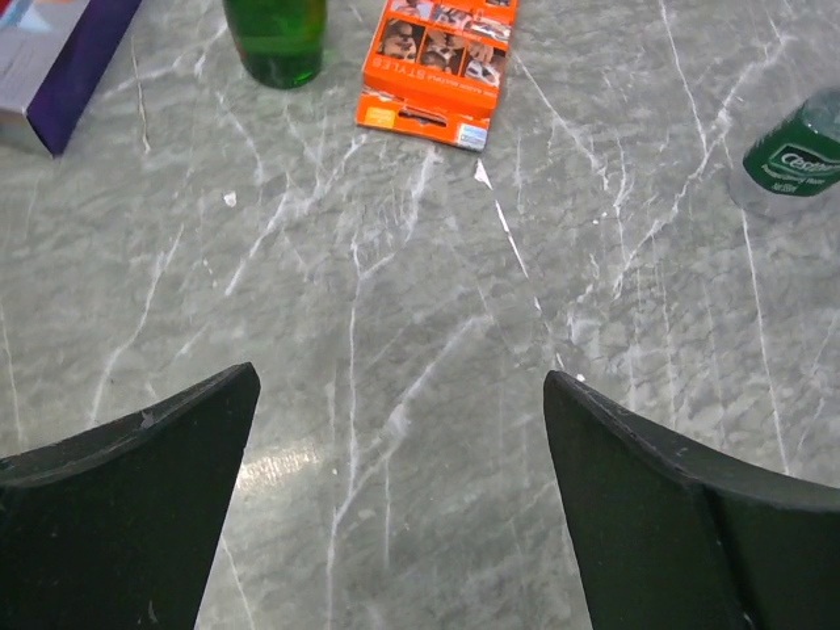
Suppose the picture is drawn on a screen starting at its bottom row. Which shows up first, the stubby translucent plastic bottle at pixel (x=785, y=171) or the stubby grey-green bottle at pixel (x=278, y=33)? The stubby translucent plastic bottle
If this photo were rotated 90 degrees counterclockwise, would the stubby translucent plastic bottle at pixel (x=785, y=171) end up above or below the stubby grey-green bottle at pixel (x=278, y=33)? Above
The stubby grey-green bottle at pixel (x=278, y=33) would end up on which side, left or right, if the picture were turned through 180°? Right
With pixel rows counted downward from the top edge, which has the larger row number, the stubby translucent plastic bottle at pixel (x=785, y=171) or the stubby grey-green bottle at pixel (x=278, y=33)? The stubby translucent plastic bottle
